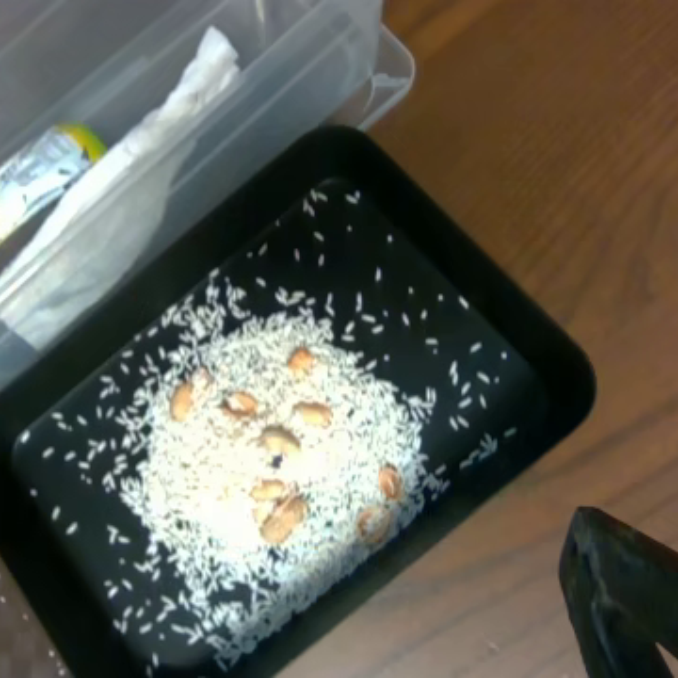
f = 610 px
Is the black tray at pixel (330, 204) inside 500 mm of the manipulator's finger tips? Return a boolean. Answer: true
